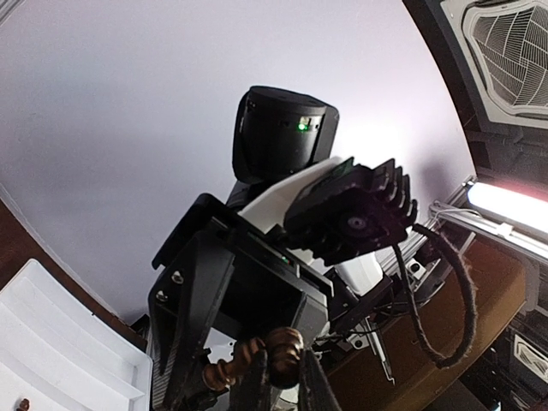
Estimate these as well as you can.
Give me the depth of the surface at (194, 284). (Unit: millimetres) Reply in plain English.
The distance from the camera to the surface at (194, 284) is 116 mm.
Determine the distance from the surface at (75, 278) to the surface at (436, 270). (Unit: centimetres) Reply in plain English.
The distance separating the surface at (75, 278) and the surface at (436, 270) is roughly 82.2 cm.
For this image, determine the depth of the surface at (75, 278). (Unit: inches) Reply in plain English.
The range from the camera to the surface at (75, 278) is 19.0 in.
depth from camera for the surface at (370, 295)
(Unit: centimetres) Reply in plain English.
The z-distance from the camera to the surface at (370, 295) is 42.1 cm.
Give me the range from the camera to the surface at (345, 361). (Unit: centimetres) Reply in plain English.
From the lens, the surface at (345, 361) is about 287.8 cm away.
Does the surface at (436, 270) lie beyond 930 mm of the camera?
no
